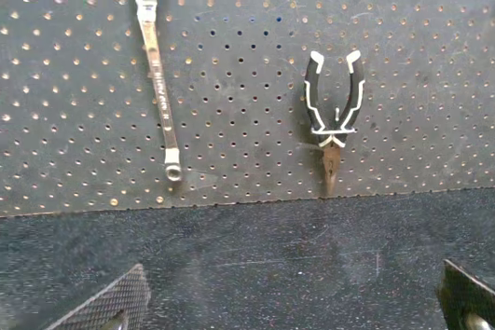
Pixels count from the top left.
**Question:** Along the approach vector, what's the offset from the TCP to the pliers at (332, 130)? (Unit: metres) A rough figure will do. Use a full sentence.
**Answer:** The remaining forward travel before the fingers are even with the pliers at (332, 130) is 0.24 m.

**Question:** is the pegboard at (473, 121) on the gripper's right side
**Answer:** yes

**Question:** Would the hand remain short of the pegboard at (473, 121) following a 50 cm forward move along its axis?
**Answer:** no

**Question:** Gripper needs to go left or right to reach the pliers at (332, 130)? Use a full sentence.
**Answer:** In this image, the pliers at (332, 130) sits on the gripper's right.

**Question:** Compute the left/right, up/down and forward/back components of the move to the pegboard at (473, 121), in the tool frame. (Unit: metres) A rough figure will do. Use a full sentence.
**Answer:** Using the gripper's own axes, the move from the fingertips to the pegboard at (473, 121) is 0.21 m right, 0.04 m down and 0.30 m forward.

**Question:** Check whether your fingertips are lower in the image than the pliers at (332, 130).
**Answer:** Yes.

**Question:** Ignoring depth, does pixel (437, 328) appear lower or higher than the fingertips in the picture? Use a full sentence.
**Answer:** Pixel (437, 328) is lower in the picture.

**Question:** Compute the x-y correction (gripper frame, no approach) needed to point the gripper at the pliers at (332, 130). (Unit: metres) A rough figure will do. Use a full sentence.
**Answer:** In the end effector's frame, pointing the fingers straight at the pliers at (332, 130) calls for a shift of 0.03 m right and 0.03 m down.

